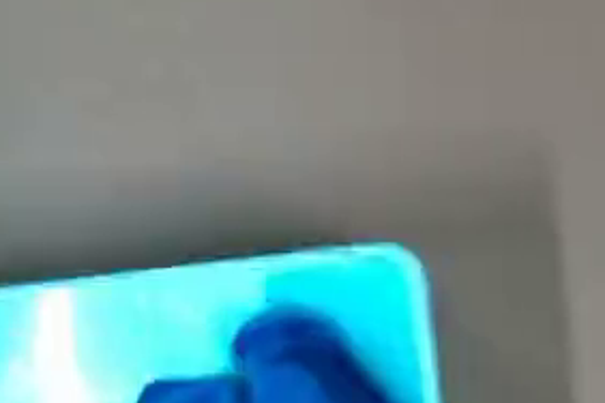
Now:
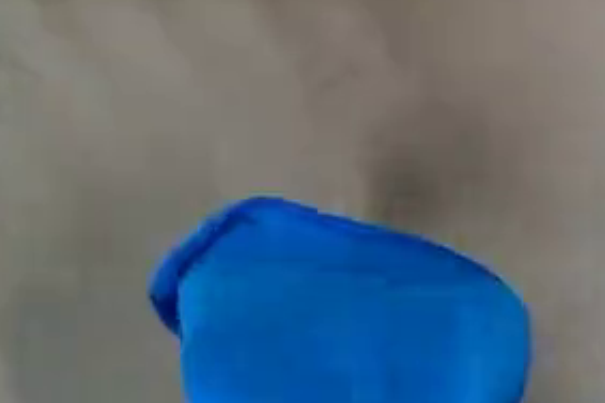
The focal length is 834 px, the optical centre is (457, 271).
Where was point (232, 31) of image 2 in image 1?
out of view
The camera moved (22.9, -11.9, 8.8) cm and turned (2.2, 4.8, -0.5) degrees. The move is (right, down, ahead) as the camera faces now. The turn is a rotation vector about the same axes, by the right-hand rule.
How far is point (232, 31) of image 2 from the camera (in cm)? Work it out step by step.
In image 1: out of view, so can't triangulate
Depth ≈ 31.8 cm
